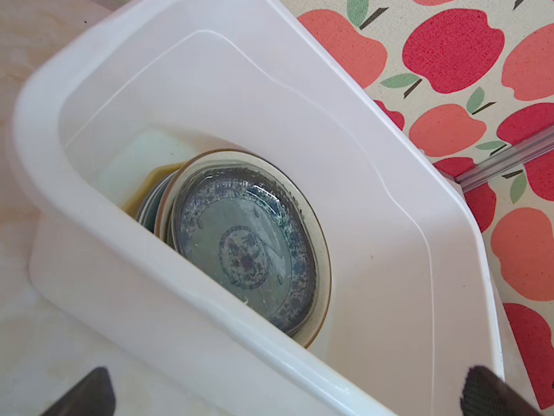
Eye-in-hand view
Q1. Looking down from my wrist, is the plastic bin at 424,218 off to my left? Write 1 for yes and 0 for no.
A1. 0

Q2. The plates at 246,241 closer than 19 cm to the fingertips? Write 1 for yes and 0 for no.
A2. 0

Q3. Measured only along the gripper's pointing direction, how far away from the fingertips is the plastic bin at 424,218? Measure in centimetres. Number only.
A3. 24.4

